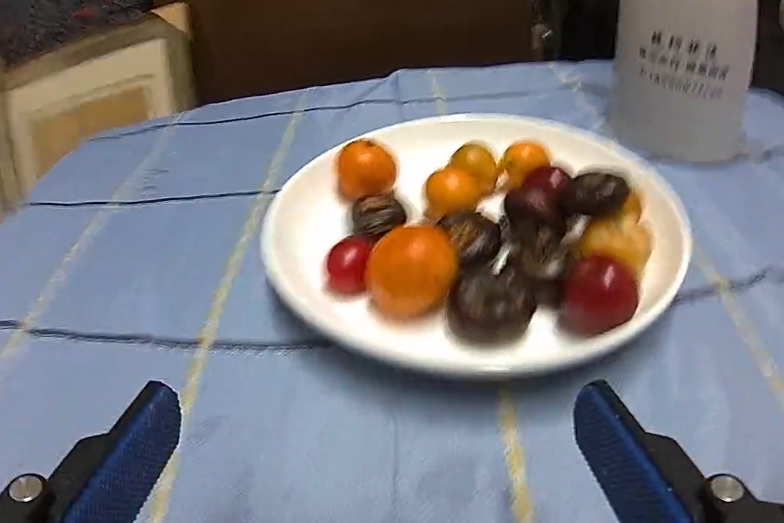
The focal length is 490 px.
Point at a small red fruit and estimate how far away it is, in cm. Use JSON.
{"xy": [348, 263], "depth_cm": 25.9}
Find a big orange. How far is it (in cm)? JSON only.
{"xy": [411, 270], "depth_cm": 23.1}
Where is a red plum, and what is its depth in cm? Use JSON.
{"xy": [600, 295], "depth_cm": 20.8}
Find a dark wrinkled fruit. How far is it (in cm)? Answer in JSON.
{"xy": [490, 303], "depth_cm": 22.3}
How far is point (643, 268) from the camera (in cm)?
23.9
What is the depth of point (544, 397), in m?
0.211
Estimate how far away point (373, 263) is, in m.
0.239
